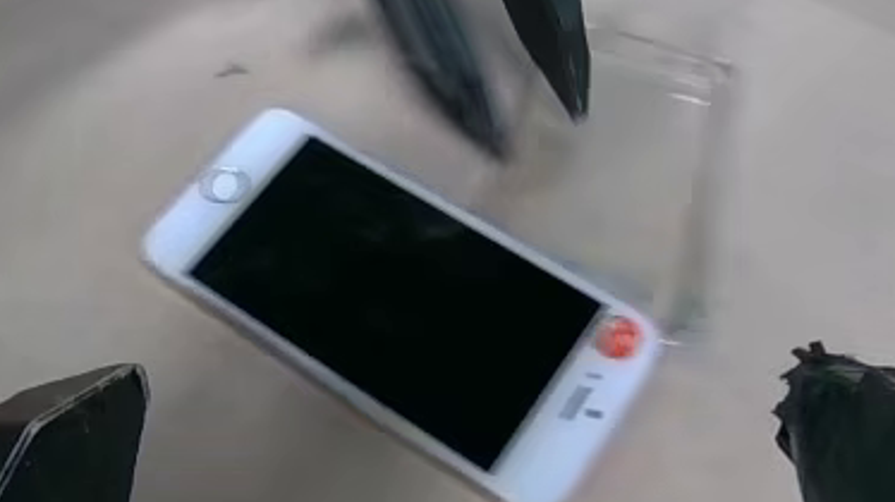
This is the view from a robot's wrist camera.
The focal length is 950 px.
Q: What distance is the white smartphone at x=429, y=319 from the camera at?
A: 23.3 cm
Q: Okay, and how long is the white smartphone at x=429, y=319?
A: 12.5 cm
